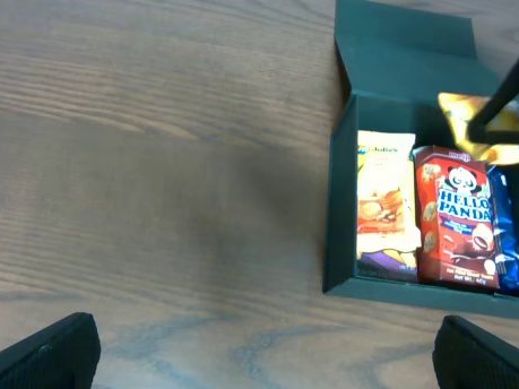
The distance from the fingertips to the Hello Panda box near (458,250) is 295 mm.
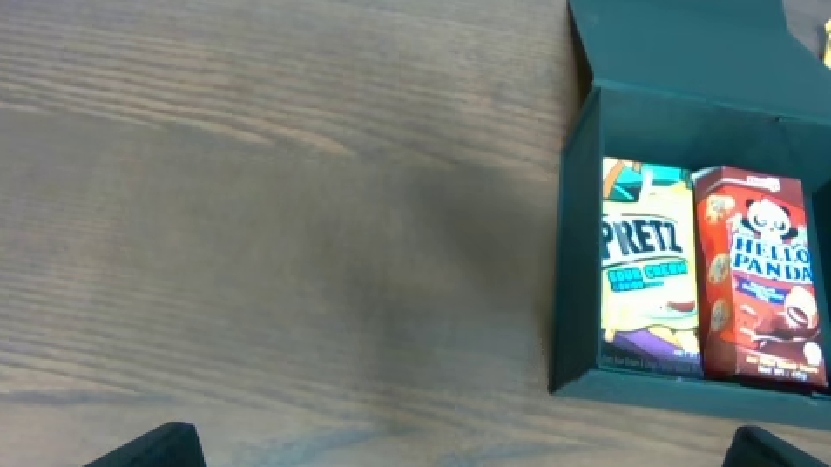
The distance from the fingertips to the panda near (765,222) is 334 mm.
